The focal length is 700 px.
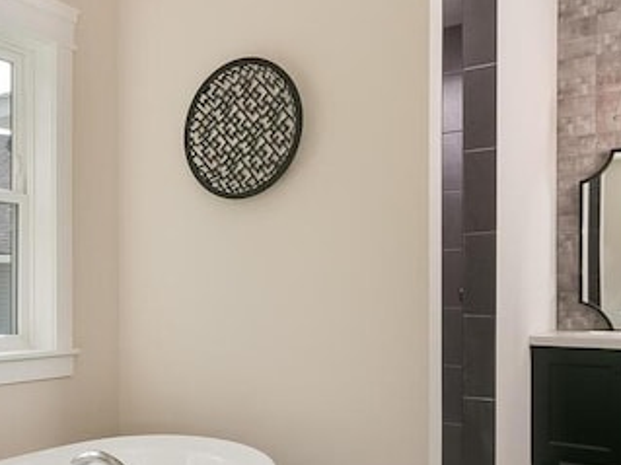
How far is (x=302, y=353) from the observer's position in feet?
8.10

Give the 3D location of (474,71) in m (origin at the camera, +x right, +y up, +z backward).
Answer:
(0.65, 0.65, -3.07)

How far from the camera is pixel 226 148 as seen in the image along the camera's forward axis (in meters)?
2.64

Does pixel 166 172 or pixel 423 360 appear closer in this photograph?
pixel 423 360

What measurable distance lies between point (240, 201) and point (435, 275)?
0.77 metres

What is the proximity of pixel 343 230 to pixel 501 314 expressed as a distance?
95 centimetres

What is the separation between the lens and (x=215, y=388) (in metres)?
2.65

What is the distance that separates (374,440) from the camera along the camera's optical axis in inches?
91.6

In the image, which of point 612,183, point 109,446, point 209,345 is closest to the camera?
point 109,446

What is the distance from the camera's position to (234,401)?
2.60m

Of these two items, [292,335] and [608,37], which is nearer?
[292,335]

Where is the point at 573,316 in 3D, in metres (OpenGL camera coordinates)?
(1.33, -0.45, -3.86)

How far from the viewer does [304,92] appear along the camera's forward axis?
2523mm

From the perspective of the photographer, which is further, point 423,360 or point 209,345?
point 209,345

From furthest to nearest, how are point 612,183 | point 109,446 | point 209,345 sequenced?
point 612,183, point 209,345, point 109,446

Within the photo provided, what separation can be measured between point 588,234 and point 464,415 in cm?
137

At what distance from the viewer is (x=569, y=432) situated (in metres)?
3.41

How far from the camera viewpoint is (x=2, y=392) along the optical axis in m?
2.34

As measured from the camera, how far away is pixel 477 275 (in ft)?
9.82

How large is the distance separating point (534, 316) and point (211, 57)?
1983 mm

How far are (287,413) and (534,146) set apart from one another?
189cm

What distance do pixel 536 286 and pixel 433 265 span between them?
1.44 m

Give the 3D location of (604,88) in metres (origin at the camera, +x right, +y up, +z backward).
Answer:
(1.45, 0.71, -3.88)
